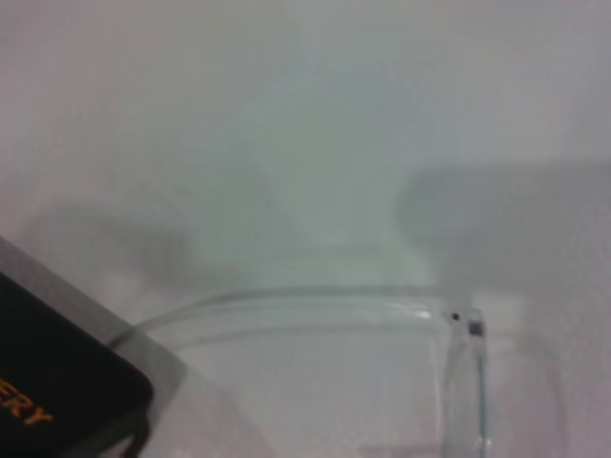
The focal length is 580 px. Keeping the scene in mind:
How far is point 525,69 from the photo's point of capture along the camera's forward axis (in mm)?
291

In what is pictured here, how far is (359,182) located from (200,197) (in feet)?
0.258

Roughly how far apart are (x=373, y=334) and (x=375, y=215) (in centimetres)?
5.7

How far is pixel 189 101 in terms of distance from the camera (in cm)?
30.2

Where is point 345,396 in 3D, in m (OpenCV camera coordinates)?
(0.014, 0.072, 0.251)

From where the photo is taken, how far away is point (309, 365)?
25.6 cm

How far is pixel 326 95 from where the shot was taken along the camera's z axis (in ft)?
0.972

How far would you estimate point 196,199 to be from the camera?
287 millimetres

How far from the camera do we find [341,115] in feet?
0.959

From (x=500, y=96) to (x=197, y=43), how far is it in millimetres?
160

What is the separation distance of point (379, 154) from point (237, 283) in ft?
0.308

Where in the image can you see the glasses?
[458,324]

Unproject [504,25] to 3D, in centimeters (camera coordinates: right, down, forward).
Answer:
(9.8, -10.5, 29.9)

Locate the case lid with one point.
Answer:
[57,402]

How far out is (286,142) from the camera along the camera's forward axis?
29.1 centimetres

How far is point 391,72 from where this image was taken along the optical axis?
11.68 inches
